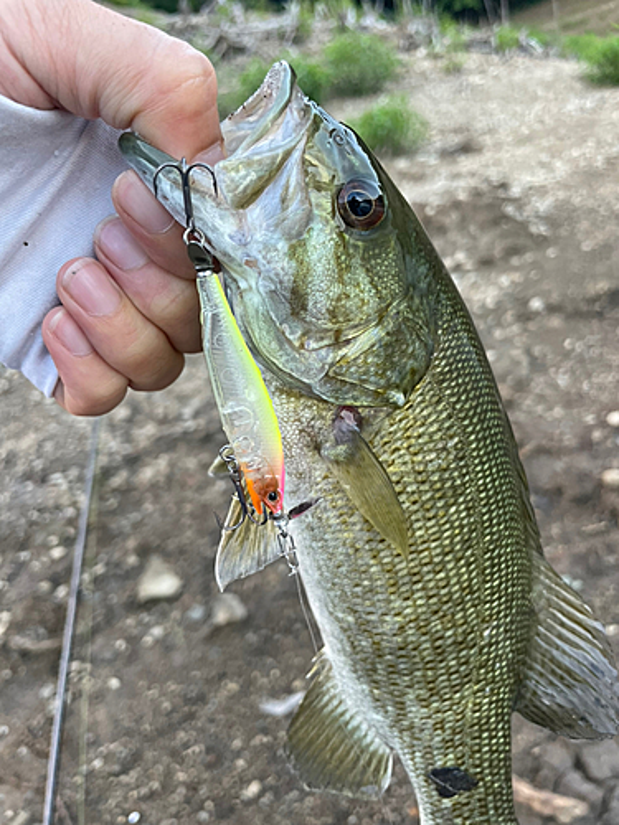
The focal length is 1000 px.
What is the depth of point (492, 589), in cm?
30.0
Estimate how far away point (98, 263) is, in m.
0.30
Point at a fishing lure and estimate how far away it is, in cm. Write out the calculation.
Position in the image: (236, 383)
Edges: (180, 162), (266, 518)
Apparent size = √((266 - 180)² + (518 - 162)²) = 366 px
Real size ≈ 9.3 cm
Depth = focal length × real size / apparent size = 1000 × 9.3 / 366 = 25.4 cm
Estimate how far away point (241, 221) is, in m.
0.25
